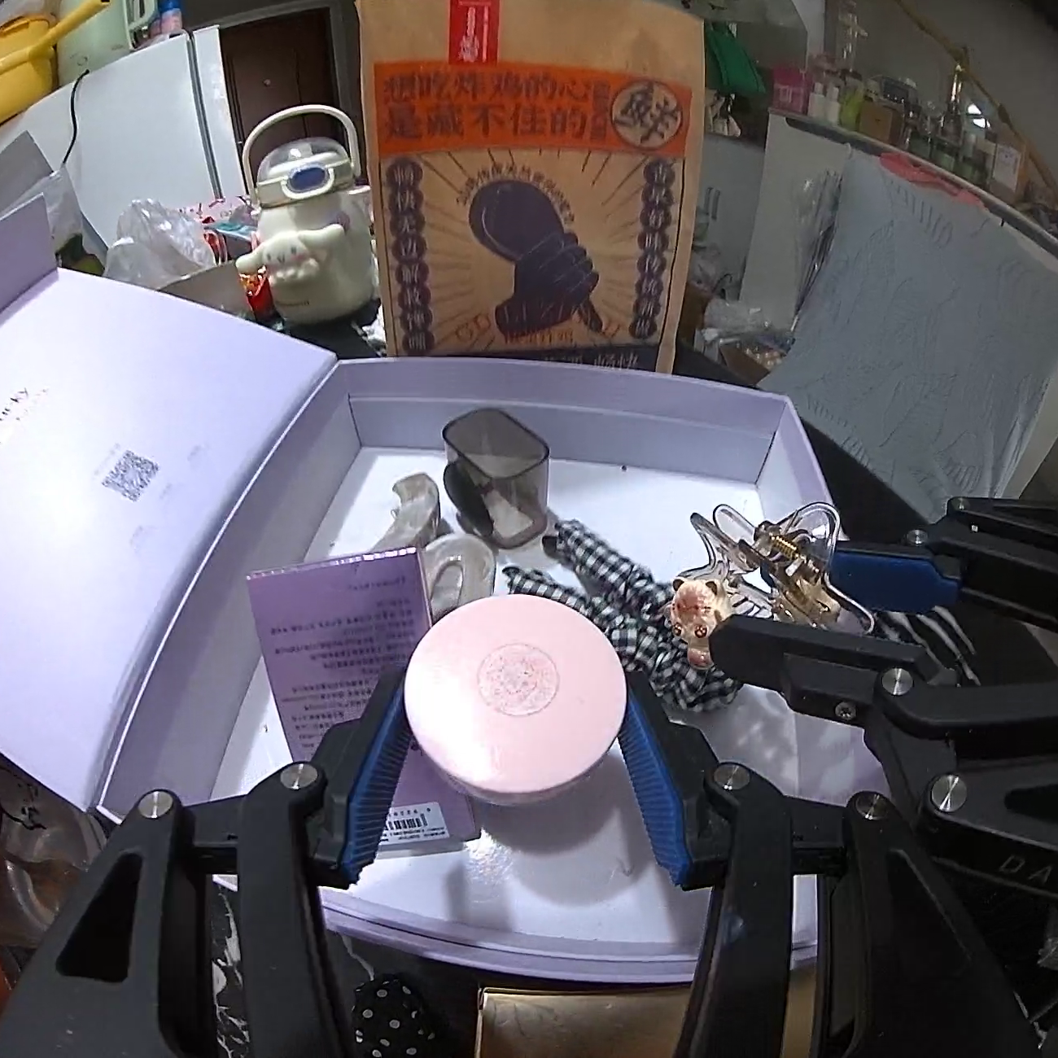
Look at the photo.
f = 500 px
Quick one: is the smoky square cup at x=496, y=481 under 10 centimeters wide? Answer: Yes
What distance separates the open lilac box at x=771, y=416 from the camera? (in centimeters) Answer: 20.6 centimeters
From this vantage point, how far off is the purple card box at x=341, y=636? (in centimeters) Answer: 12.6 centimeters
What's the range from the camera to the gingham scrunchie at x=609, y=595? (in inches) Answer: 7.0 inches
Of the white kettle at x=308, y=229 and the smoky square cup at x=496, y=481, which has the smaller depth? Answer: The smoky square cup
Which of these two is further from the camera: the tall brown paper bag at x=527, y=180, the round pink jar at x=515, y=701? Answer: The tall brown paper bag
